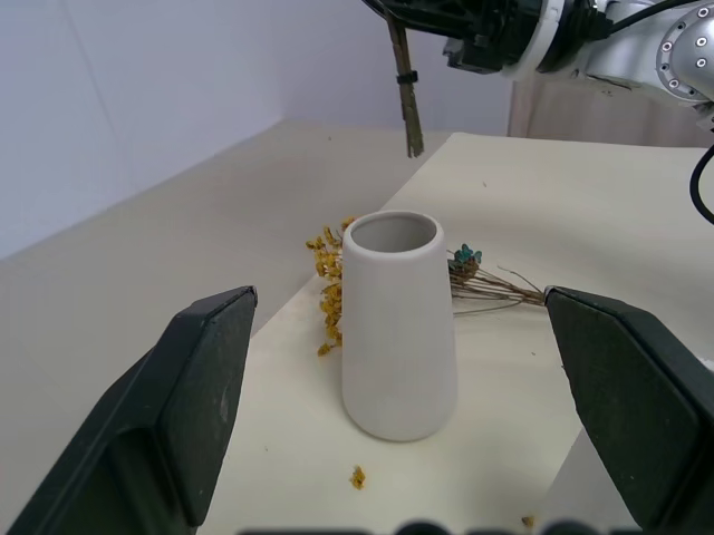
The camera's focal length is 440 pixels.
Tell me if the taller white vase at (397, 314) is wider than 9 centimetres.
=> No
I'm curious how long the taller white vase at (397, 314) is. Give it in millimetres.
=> Maybe 145 millimetres.
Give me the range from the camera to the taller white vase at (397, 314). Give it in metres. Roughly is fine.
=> Around 0.23 metres.
